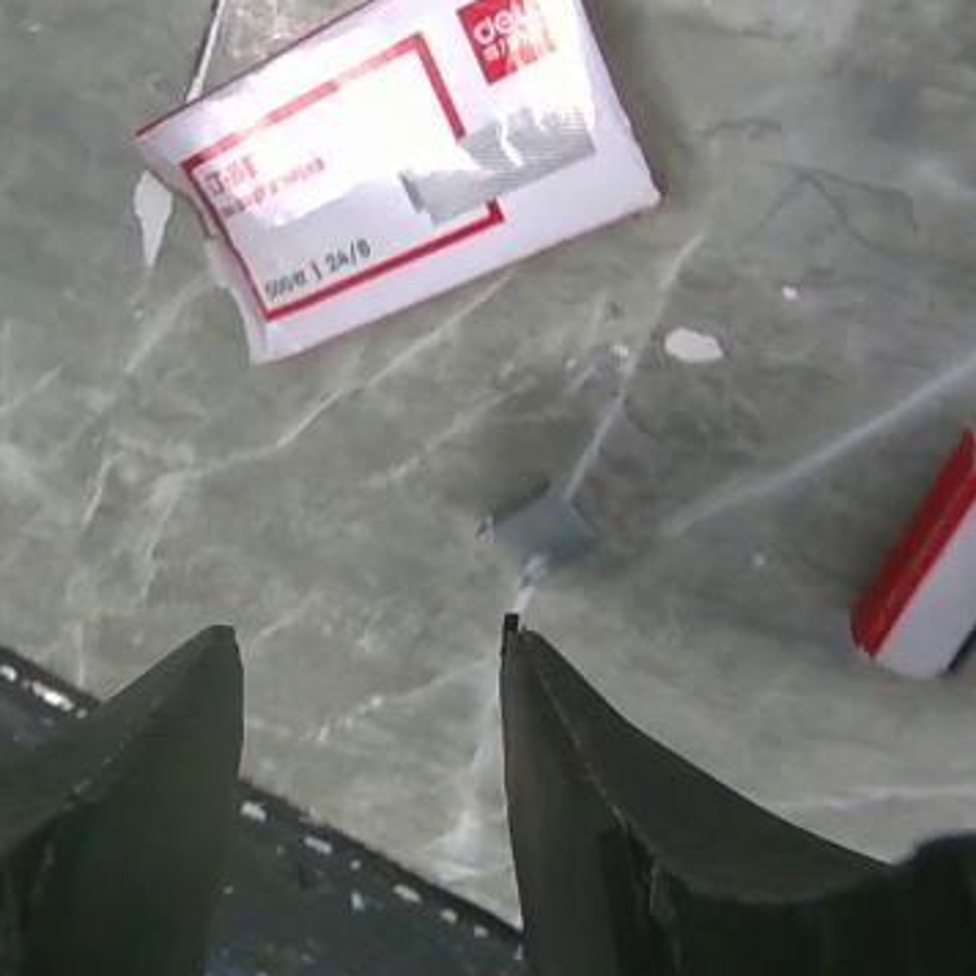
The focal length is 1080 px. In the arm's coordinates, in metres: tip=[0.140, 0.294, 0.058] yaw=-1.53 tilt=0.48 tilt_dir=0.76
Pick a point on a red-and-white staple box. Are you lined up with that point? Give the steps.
Red-and-white staple box: pixel (401, 135)
Where the gripper would land: (462, 501)
Offset right in the picture ~ -0.005 m
Offset up in the picture ~ 0.062 m
Picture right, in the arm's axes = (cos(yaw), sin(yaw)) = (cos(-1.53), sin(-1.53)) = (0.041, -0.999)
Picture up, in the arm's axes = (-sin(yaw), cos(yaw)) = (0.999, 0.041)
Move = offset right * picture right + offset up * picture up = -0.005 * (0.041, -0.999) + 0.062 * (0.999, 0.041) = (0.062, 0.008) m
New position = tip + move = (0.140, 0.294) + (0.062, 0.008) = (0.202, 0.302) m
Length of the move = sqrt(0.062**2 + 0.008**2) = 0.063 m
Lined up (within 0.02 m)? 0.063 >= 0.02, so no
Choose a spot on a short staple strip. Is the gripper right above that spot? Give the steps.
Short staple strip: pixel (544, 533)
Where the gripper would land: (462, 501)
Offset right in the picture ~ 0.015 m
Offset up in the picture ~ -0.005 m
Picture right, in the arm's axes = (cos(yaw), sin(yaw)) = (cos(-1.53), sin(-1.53)) = (0.041, -0.999)
Picture up, in the arm's axes = (-sin(yaw), cos(yaw)) = (0.999, 0.041)
Move = offset right * picture right + offset up * picture up = 0.015 * (0.041, -0.999) + (-0.005) * (0.999, 0.041) = (-0.004, -0.015) m
New position = tip + move = (0.140, 0.294) + (-0.004, -0.015) = (0.136, 0.279) m
Length of the move = sqrt((-0.004)**2 + (-0.015)**2) = 0.016 m
Lined up (within 0.02 m)? 0.016 < 0.02, so yes
